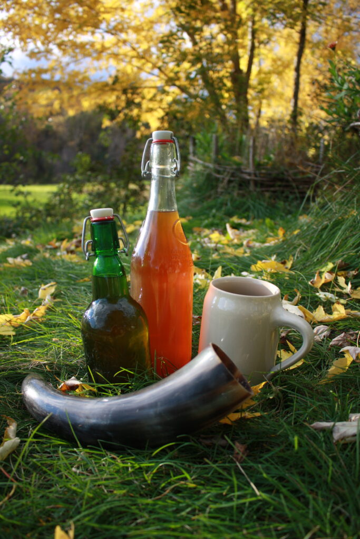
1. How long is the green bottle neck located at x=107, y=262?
94 mm
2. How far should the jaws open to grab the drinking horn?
59 mm
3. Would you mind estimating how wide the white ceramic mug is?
138 mm
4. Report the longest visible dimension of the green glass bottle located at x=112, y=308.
211 mm
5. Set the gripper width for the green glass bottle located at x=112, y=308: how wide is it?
67 mm
